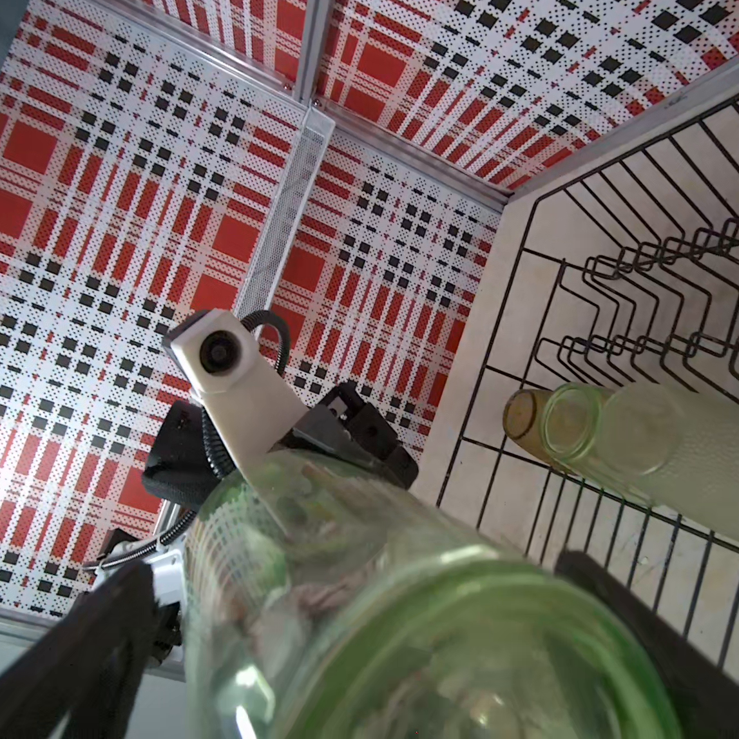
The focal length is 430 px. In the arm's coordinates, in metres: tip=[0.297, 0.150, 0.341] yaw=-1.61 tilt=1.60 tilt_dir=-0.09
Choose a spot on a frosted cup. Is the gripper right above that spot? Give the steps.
Frosted cup: at (718, 460)
Spot straight below the gripper: right of the image
Error right in the image ≈ 0.030 m (as if seen from straight overhead; perspective puts the point's pixel left of the landing spot)
Error up in the image ≈ 0.126 m
Image right, in the arm's axes = (cos(yaw), sin(yaw)) = (cos(-1.61), sin(-1.61)) = (-0.039, -0.999)
Image up, in the arm's axes = (-sin(yaw), cos(yaw)) = (0.999, -0.039)
Move = error right · image right + error up · image up = 0.030 · (-0.039, -0.999) + 0.126 · (0.999, -0.039) = (0.125, -0.035) m
Target = tip + move = (0.297, 0.150) + (0.125, -0.035) = (0.422, 0.115) m
Distance to move = √(0.125² + (-0.035)²) = 0.130 m
Lined up (within 0.02 m)? 0.130 ≥ 0.02, so no
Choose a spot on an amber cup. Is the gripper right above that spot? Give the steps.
Amber cup: at (520, 421)
Spot straight below the gripper: right of the image
Error right in the image ≈ -0.064 m
Error up in the image ≈ 0.301 m
Image right, in the arm's axes = (cos(yaw), sin(yaw)) = (cos(-1.61), sin(-1.61)) = (-0.039, -0.999)
Image up, in the arm's axes = (-sin(yaw), cos(yaw)) = (0.999, -0.039)
Move = error right · image right + error up · image up = -0.064 · (-0.039, -0.999) + 0.301 · (0.999, -0.039) = (0.303, 0.052) m
Target = tip + move = (0.297, 0.150) + (0.303, 0.052) = (0.600, 0.202) m
Distance to move = √(0.303² + 0.052²) = 0.307 m
Lined up (within 0.02 m)? 0.307 ≥ 0.02, so no
